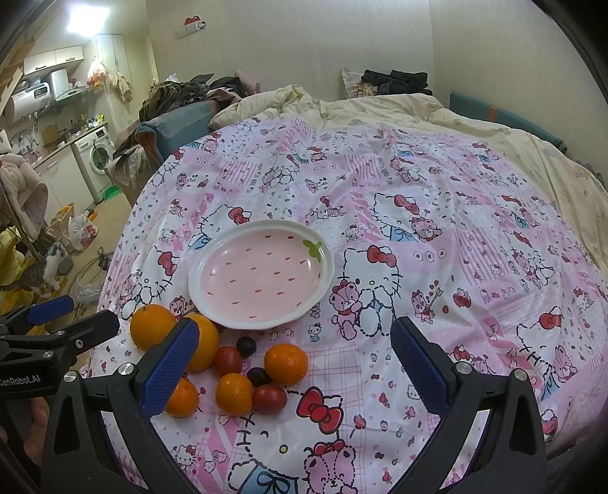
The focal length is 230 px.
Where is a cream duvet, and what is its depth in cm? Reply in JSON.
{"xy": [380, 110], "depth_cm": 102.1}
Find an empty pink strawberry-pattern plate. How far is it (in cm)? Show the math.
Pixel: (262, 274)
Opposite edges: (190, 297), (331, 252)
Size in the image = √((331 − 190)² + (297 − 252)²) = 148 px
Actual size ≈ 19.6 cm
Depth = focal length × actual size ÷ size in the image = 230 × 19.6 ÷ 148 = 30.5 cm
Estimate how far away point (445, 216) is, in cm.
33.7
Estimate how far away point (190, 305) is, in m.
0.287
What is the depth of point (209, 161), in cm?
54.8
